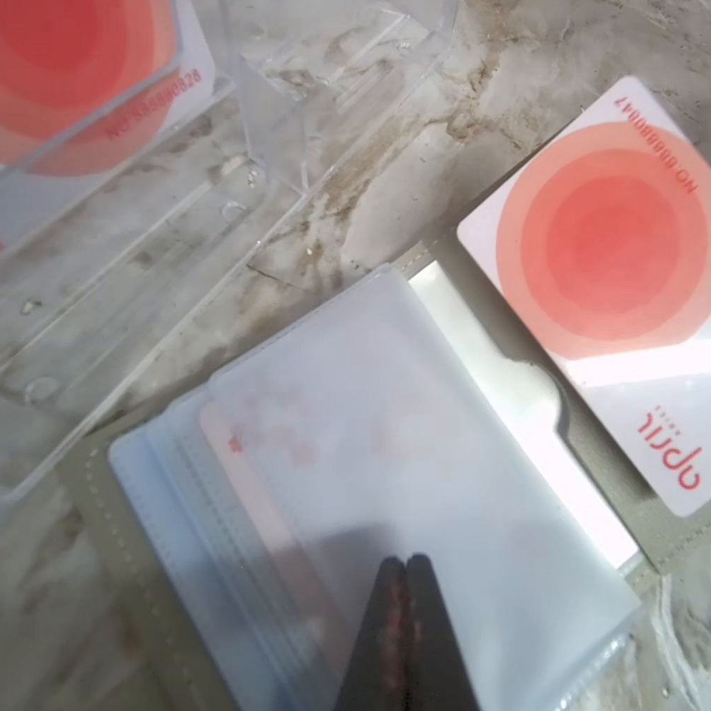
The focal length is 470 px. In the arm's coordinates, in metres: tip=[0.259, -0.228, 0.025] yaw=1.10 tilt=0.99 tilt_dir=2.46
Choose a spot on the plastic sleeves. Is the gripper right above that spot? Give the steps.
Plastic sleeves: at (395, 429)
Where the gripper would land: (384, 581)
Gap right in the picture ≈ -0.002 m
Gap up in the picture ≈ 0.028 m
Picture right, in the arm's axes = (cos(yaw), sin(yaw)) = (cos(1.10), sin(1.10)) = (0.454, 0.891)
Picture up, in the arm's axes = (-sin(yaw), cos(yaw)) = (-0.891, 0.454)
Move = gap right · picture right + gap up · picture up = -0.002 · (0.454, 0.891) + 0.028 · (-0.891, 0.454) = (-0.026, 0.011) m
New position = tip + move = (0.259, -0.228) + (-0.026, 0.011) = (0.233, -0.217) m
Distance to move = √((-0.026)² + 0.011²) = 0.028 m
Lined up (within 0.02 m)? 0.028 ≥ 0.02, so no
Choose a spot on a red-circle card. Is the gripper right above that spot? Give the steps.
Red-circle card: at (615, 241)
Where the gripper would land: (384, 581)
Gap right in the picture ≈ 0.043 m
Gap up in the picture ≈ 0.066 m
Picture right, in the arm's axes = (cos(yaw), sin(yaw)) = (cos(1.10), sin(1.10)) = (0.454, 0.891)
Picture up, in the arm's axes = (-sin(yaw), cos(yaw)) = (-0.891, 0.454)
Move = gap right · picture right + gap up · picture up = 0.043 · (0.454, 0.891) + 0.066 · (-0.891, 0.454) = (-0.039, 0.068) m
New position = tip + move = (0.259, -0.228) + (-0.039, 0.068) = (0.220, -0.160) m
Distance to move = √((-0.039)² + 0.068²) = 0.078 m
Lined up (within 0.02 m)? 0.078 ≥ 0.02, so no
